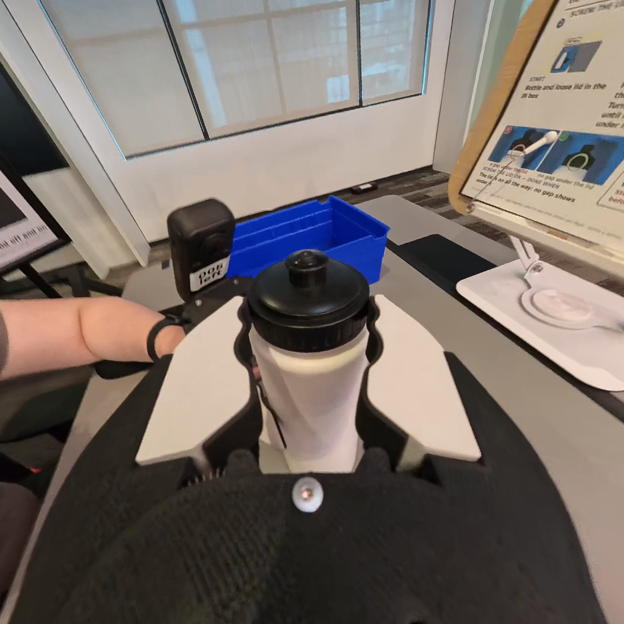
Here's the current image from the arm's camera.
Taking pixel column 536, row 164 as the reference, pixel column 75, row 209 is farther away by 186 cm.
Subtracting the depth of pixel column 329, row 498 from that of pixel column 351, row 192 gives 297 cm.
Of the two, pixel column 578, row 403 and pixel column 287, row 92, the one nearest the camera is pixel column 578, row 403.
The camera depth at pixel column 234, row 77 is 222 cm.
